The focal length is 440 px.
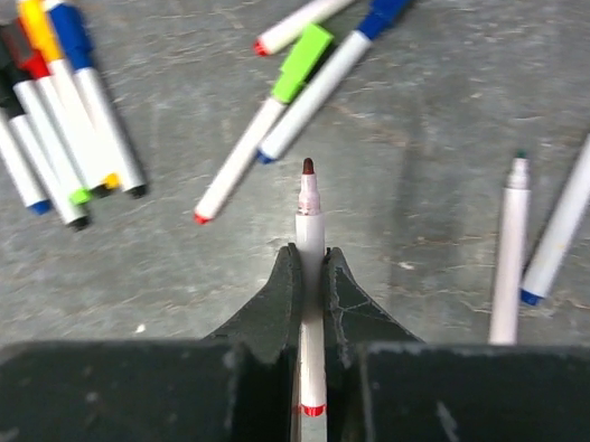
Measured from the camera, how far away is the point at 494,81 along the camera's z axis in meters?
0.17

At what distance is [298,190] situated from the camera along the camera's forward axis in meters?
0.21

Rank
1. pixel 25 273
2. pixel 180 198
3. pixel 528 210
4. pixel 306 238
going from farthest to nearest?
pixel 25 273, pixel 180 198, pixel 528 210, pixel 306 238

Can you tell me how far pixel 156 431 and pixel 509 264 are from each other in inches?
6.70

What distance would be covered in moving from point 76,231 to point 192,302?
0.262 ft

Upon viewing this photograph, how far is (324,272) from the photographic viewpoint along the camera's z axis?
0.13 metres

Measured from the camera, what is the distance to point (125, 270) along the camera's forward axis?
243 millimetres

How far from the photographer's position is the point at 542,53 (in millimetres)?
166

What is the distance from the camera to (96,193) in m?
0.24

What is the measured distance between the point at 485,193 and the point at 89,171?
0.20 m

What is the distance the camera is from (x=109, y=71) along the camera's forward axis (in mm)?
233

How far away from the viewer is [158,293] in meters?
0.24

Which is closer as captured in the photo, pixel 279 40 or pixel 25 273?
pixel 279 40

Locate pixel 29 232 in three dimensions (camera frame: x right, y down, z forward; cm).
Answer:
(-15.5, 0.6, 26.3)

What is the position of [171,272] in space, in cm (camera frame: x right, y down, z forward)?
(-6.4, 2.7, 23.4)

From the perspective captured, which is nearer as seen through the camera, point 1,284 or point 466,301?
point 466,301

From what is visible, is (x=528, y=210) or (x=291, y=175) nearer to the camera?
(x=528, y=210)

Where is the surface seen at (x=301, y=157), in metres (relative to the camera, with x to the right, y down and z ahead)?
(0.003, -0.030, 0.204)

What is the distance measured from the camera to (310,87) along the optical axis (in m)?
0.19

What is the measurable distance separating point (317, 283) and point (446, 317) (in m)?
0.09

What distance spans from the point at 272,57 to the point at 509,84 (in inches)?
4.13

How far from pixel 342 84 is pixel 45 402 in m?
0.18

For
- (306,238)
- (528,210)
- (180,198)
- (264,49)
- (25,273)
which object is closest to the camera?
(306,238)
